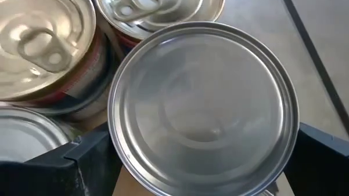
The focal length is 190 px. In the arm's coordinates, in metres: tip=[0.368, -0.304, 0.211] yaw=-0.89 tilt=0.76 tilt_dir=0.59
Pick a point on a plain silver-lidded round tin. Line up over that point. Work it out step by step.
Plain silver-lidded round tin: at (203, 105)
Spot straight below the gripper: (203, 124)
Gap right in the picture ≈ -0.005 m
Gap up in the picture ≈ 0.002 m
Picture right, in the arm's axes = (cos(yaw), sin(yaw)) = (cos(-0.89), sin(-0.89)) = (0.629, -0.777)
Picture up, in the arm's axes = (-sin(yaw), cos(yaw)) = (0.777, 0.629)
Move = gap right × picture right + gap up × picture up = -0.005 × (0.629, -0.777) + 0.002 × (0.777, 0.629) = (-0.002, 0.005) m
Goal = tip + move = (0.368, -0.304) + (-0.002, 0.005) = (0.366, -0.299) m
Distance to move = √((-0.002)² + 0.005²) = 0.005 m
Already lined up (within 0.02 m)? 0.005 < 0.02, so yes
